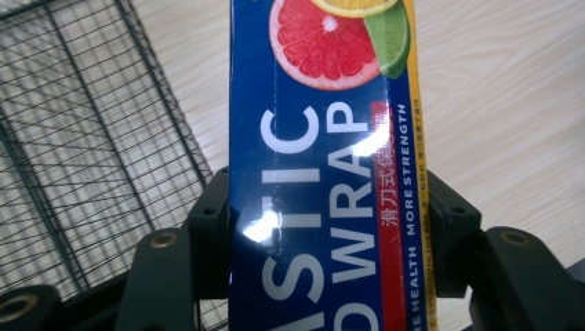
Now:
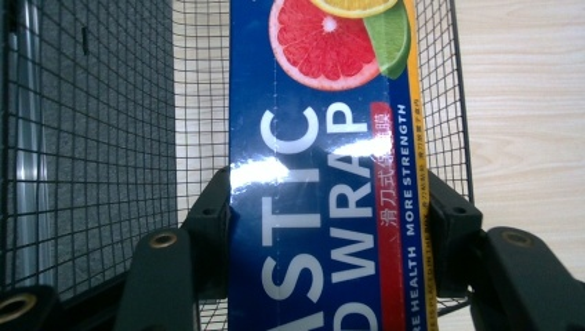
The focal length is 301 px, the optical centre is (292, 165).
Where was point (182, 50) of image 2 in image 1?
out of view
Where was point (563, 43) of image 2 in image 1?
out of view
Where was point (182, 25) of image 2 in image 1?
out of view
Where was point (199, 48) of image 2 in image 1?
out of view
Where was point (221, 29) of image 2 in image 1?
out of view
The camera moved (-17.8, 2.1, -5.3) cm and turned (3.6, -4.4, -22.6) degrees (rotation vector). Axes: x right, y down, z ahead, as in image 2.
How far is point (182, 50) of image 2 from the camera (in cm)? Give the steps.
Same point in image 1: out of view, so can't triangulate
Estimated depth: about 35.2 cm
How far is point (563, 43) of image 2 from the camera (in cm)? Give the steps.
Same point in image 1: out of view, so can't triangulate
Estimated depth: about 37.2 cm
